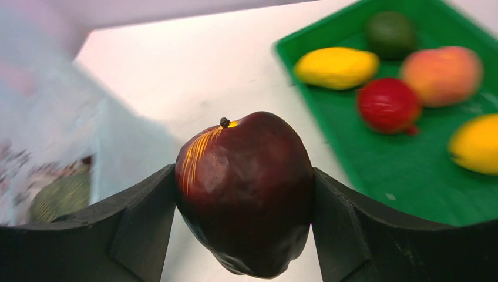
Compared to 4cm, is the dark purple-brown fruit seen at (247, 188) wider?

Yes

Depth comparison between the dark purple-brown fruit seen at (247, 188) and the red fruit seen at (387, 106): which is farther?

red fruit

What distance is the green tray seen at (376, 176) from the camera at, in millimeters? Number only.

345

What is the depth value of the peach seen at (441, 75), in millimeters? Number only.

307

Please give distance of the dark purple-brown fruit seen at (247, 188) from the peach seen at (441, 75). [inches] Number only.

12.9

